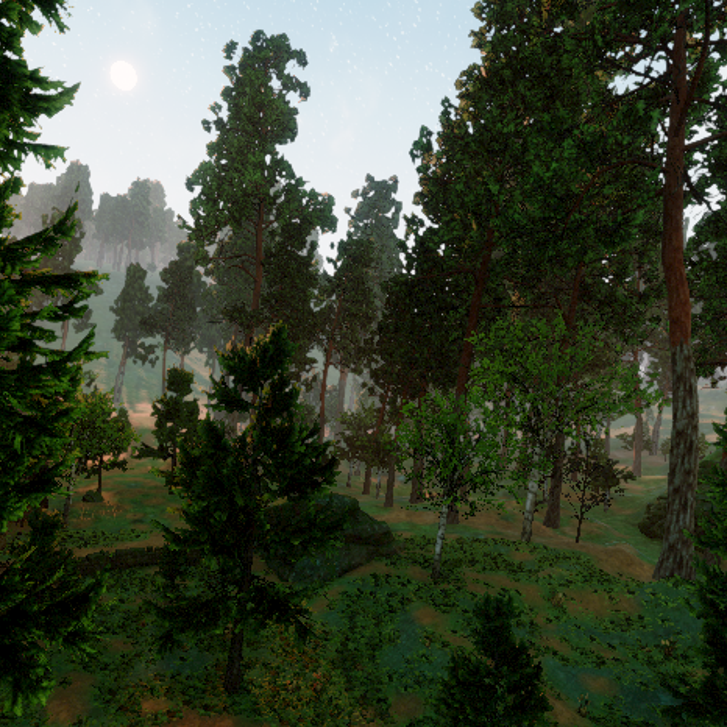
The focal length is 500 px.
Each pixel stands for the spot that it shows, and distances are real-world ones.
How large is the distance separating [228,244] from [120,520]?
172 ft

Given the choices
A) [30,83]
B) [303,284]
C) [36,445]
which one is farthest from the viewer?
[303,284]

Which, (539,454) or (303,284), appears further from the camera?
(303,284)

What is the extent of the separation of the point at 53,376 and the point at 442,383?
3966 centimetres

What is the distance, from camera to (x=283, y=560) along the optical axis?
2953cm

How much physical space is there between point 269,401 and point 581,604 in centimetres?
2042

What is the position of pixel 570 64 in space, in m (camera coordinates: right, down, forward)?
(12.37, -18.05, 33.37)

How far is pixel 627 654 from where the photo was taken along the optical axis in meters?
23.0

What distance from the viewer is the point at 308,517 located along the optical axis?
1798 cm

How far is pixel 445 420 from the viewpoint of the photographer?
82.2 ft

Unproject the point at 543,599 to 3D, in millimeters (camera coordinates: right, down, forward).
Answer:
(9406, 12546, 26373)

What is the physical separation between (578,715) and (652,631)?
9272mm

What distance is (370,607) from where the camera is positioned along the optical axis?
24.0 meters

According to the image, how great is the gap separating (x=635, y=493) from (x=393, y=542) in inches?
1552

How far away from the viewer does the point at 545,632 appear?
24.0 meters

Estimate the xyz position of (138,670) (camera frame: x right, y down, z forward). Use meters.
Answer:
(-8.99, 12.19, 18.19)

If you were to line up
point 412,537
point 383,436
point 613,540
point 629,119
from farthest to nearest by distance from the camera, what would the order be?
1. point 383,436
2. point 613,540
3. point 412,537
4. point 629,119

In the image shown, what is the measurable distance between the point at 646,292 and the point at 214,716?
1665 inches

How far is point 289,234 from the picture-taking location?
6017 centimetres

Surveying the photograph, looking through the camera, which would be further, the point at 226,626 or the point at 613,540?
the point at 613,540

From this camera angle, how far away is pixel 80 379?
892 centimetres

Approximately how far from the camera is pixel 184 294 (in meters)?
74.6

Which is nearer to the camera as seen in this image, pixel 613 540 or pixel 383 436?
pixel 613 540
